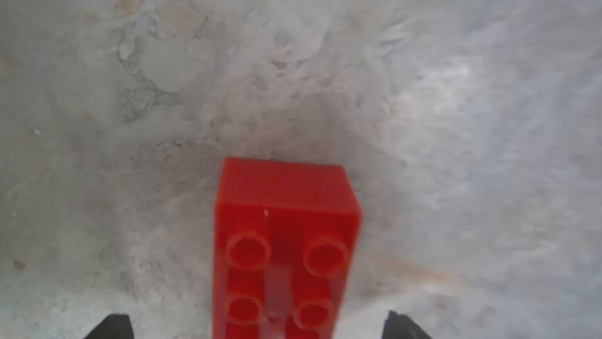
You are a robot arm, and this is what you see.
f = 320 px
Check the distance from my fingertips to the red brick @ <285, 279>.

about 3.2cm

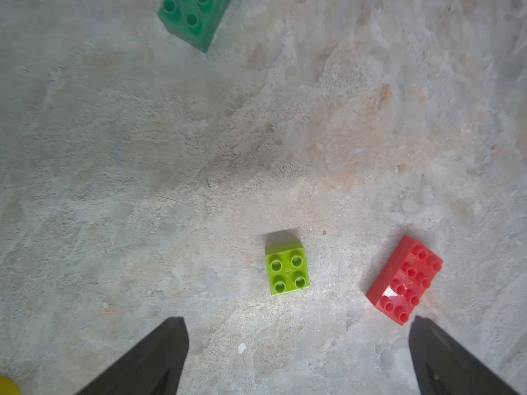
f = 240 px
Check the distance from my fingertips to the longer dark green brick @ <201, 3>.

about 19.1cm

